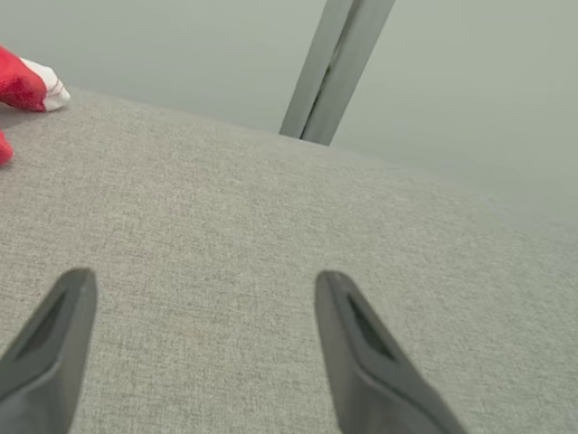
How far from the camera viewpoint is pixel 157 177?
0.309 metres

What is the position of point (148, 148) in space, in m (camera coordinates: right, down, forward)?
(-0.088, -0.044, 0.338)

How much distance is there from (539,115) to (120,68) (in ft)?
1.857

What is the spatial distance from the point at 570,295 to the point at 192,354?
0.252 meters

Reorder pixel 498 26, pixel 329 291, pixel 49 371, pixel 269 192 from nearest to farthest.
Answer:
pixel 49 371 < pixel 329 291 < pixel 269 192 < pixel 498 26

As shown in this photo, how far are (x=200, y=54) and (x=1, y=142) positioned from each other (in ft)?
1.460

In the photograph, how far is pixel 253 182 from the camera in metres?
0.343

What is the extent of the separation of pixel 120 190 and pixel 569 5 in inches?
26.37

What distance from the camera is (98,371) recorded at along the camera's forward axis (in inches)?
7.41

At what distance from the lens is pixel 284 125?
0.752 metres

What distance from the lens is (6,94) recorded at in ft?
1.007

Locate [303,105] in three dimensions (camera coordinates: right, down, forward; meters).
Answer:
(0.017, -0.146, 0.746)

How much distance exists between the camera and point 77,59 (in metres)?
0.646

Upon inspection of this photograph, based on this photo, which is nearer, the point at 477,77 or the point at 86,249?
the point at 86,249

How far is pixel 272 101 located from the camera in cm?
72.9

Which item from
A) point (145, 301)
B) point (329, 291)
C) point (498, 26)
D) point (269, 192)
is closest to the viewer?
point (329, 291)

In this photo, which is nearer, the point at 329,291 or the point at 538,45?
the point at 329,291

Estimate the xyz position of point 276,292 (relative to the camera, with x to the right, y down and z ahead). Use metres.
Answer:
(-0.006, 0.036, 0.260)

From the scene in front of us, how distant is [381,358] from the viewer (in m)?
0.084

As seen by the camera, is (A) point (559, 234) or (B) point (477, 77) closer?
(A) point (559, 234)

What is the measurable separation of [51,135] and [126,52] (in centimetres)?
37.9

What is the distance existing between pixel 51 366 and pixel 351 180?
0.340 m

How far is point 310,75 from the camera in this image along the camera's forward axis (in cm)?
72.5
